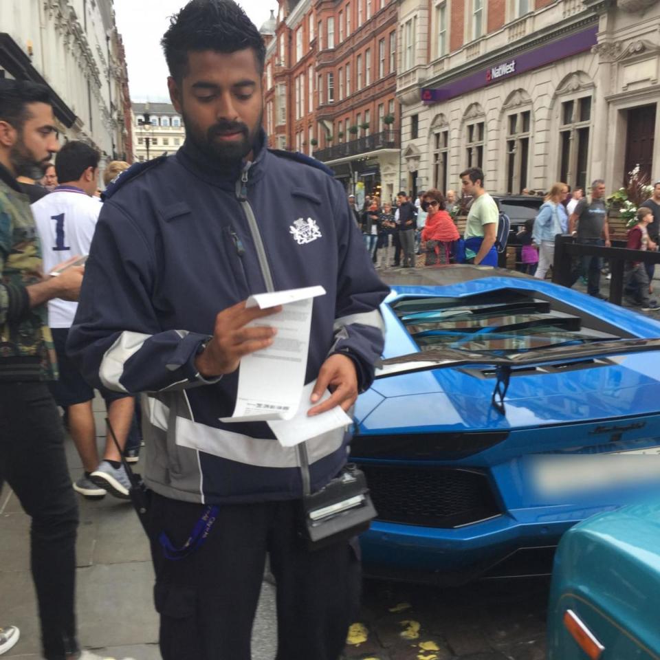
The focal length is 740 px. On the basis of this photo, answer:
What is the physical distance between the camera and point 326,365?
1662 millimetres

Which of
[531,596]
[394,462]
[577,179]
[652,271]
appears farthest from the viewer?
[577,179]

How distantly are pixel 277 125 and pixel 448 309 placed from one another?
7254cm

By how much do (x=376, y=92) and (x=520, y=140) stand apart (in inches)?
775

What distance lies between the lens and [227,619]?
1.68 m

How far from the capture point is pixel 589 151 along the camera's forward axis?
73.7 ft

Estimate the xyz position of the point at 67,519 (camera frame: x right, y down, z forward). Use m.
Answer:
(-0.86, 0.62, 2.42)

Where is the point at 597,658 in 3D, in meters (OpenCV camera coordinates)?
(0.47, 0.58, 1.30)

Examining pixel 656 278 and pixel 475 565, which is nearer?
pixel 475 565

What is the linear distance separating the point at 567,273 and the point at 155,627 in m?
6.42

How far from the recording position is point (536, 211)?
1543 cm

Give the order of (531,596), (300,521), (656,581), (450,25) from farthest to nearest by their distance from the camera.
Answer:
(450,25)
(531,596)
(300,521)
(656,581)

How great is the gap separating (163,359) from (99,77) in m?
42.9

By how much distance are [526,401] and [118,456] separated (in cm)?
250

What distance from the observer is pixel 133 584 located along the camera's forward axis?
319 cm

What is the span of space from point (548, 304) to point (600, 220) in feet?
28.0

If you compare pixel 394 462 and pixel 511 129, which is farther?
pixel 511 129

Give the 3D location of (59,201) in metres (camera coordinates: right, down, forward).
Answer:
(-1.47, -0.70, 4.02)

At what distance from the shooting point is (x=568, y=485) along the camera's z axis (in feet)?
8.50

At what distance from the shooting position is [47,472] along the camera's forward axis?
2.35 m

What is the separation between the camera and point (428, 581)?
8.84ft

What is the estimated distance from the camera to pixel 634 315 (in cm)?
379

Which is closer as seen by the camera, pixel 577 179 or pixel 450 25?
pixel 577 179
